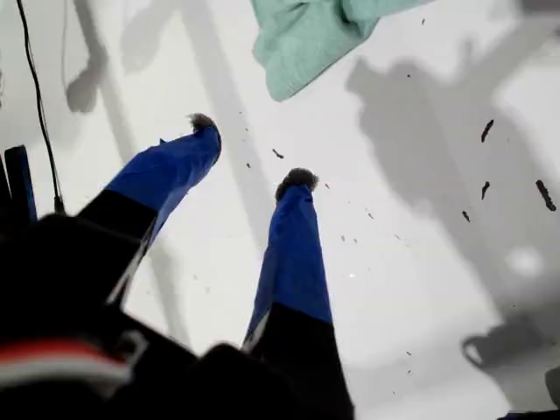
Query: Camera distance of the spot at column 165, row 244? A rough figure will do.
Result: approximately 405 millimeters
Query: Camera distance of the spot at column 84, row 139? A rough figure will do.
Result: approximately 449 millimeters
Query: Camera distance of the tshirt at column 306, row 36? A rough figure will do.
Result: approximately 254 millimeters
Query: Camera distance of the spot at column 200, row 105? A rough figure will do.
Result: approximately 332 millimeters
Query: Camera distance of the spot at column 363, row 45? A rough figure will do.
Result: approximately 239 millimeters
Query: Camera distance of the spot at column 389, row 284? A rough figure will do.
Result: approximately 268 millimeters
